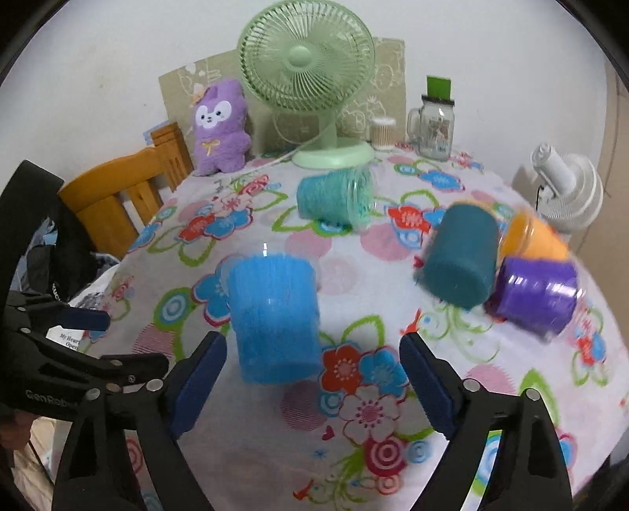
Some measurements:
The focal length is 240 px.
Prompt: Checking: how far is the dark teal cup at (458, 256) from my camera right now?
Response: 0.163 m.

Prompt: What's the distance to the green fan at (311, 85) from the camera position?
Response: 0.283 m.

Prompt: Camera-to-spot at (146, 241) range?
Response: 0.323 m.

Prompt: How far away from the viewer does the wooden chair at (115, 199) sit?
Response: 0.551 m.

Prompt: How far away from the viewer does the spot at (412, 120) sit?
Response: 0.478 m.

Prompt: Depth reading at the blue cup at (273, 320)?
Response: 0.132 m.

